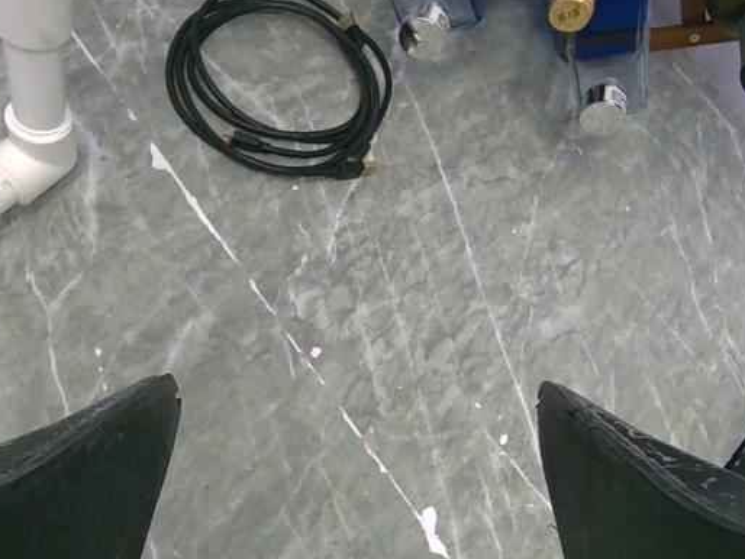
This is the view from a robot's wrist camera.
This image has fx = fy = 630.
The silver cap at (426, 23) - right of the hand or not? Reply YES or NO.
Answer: YES.
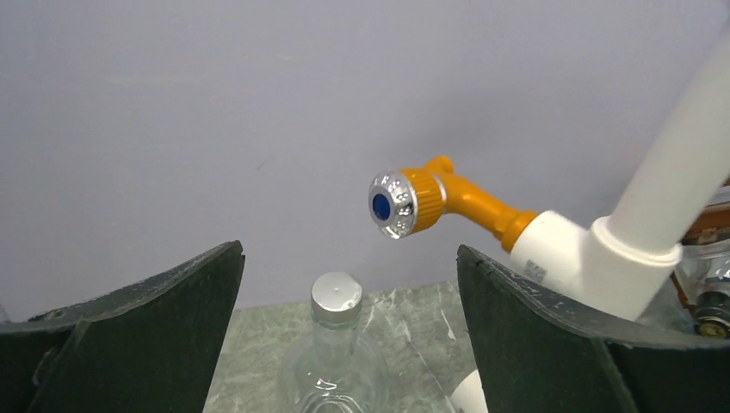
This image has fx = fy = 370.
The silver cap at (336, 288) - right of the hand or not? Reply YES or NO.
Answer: NO.
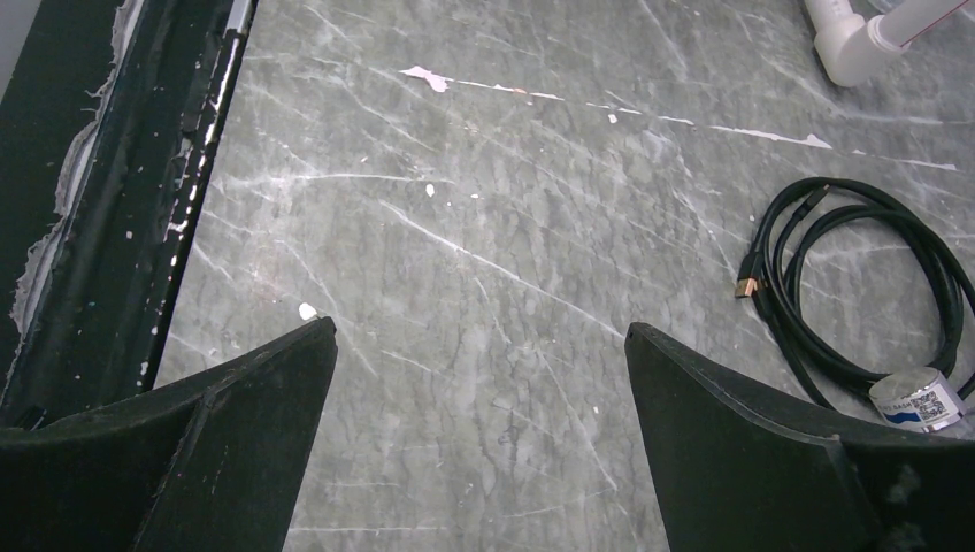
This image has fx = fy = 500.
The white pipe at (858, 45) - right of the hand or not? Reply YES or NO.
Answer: YES.
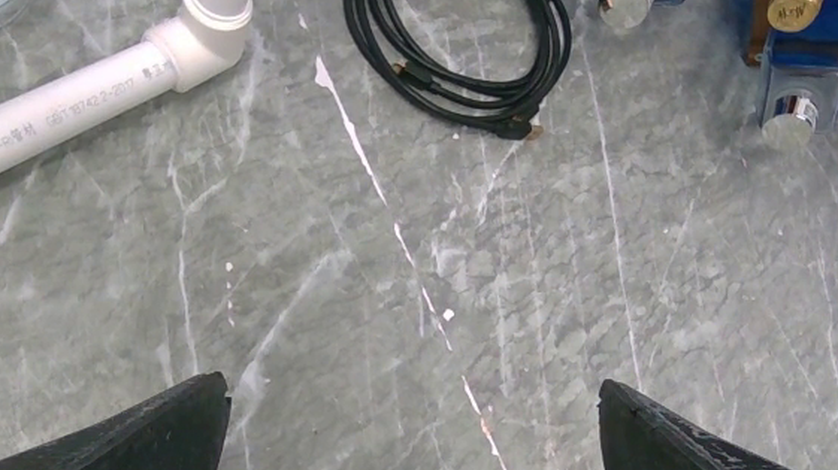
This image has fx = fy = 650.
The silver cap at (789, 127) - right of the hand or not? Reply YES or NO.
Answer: YES.
